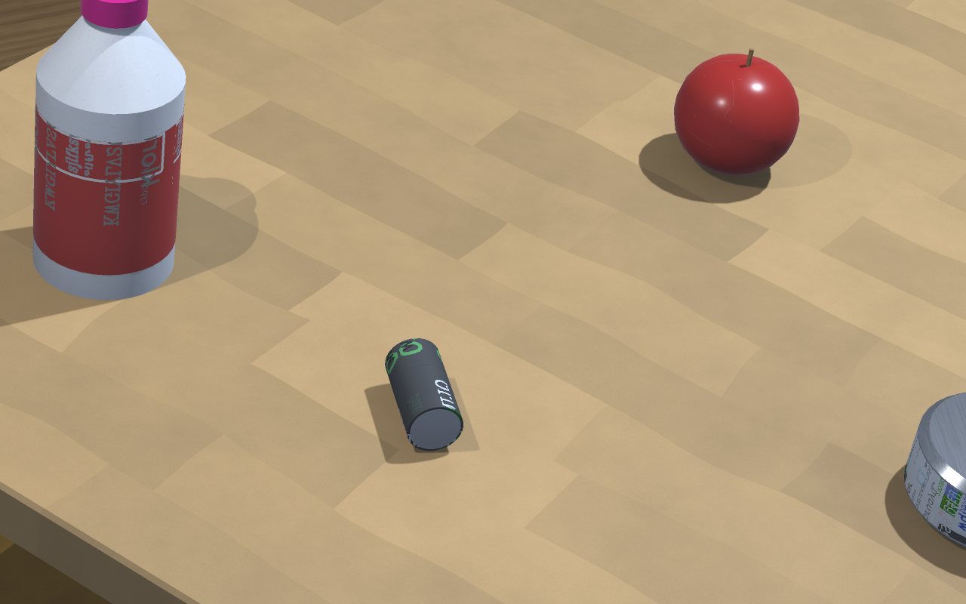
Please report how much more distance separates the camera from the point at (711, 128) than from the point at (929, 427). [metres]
0.176 meters

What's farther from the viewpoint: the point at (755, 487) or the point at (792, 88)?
the point at (792, 88)

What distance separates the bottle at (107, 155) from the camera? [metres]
1.030 meters

